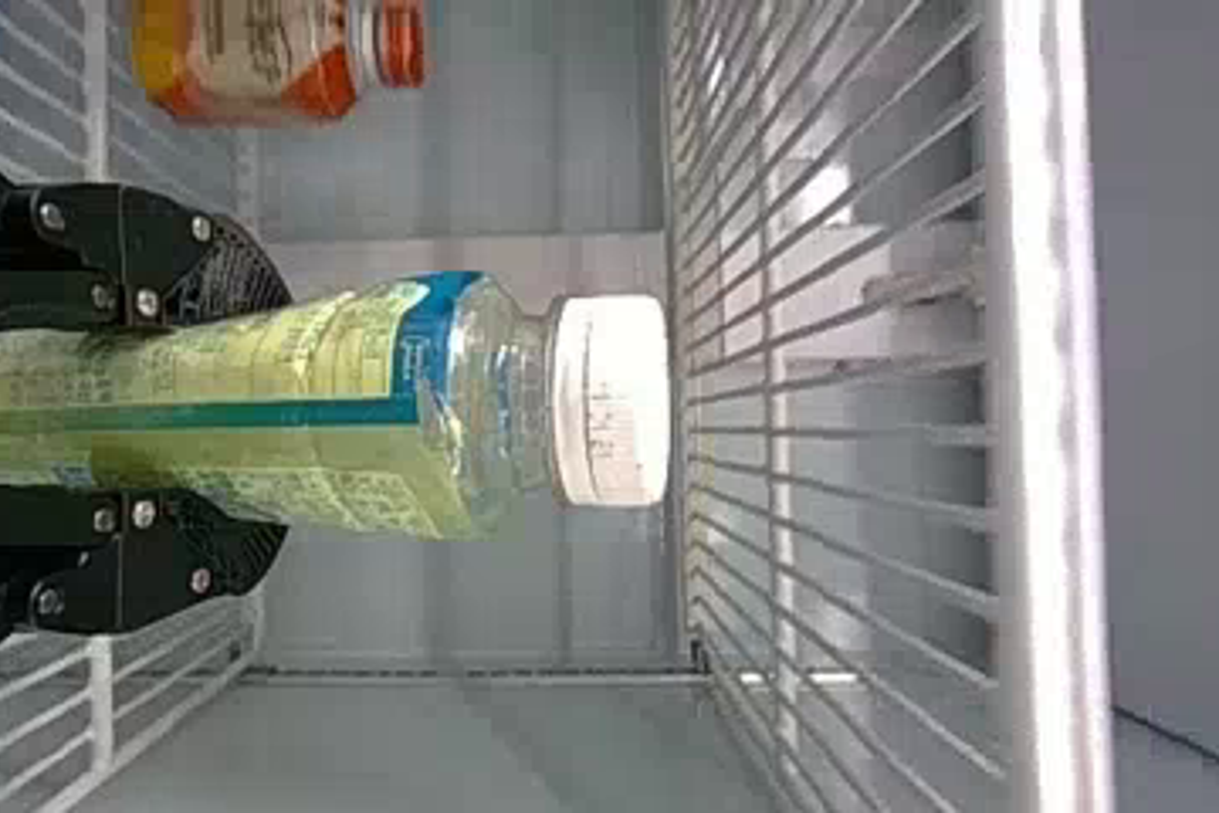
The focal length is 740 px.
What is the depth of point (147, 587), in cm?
13.4
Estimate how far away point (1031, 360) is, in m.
0.13
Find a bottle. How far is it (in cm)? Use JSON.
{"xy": [374, 411], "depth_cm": 12.7}
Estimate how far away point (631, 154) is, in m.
0.49
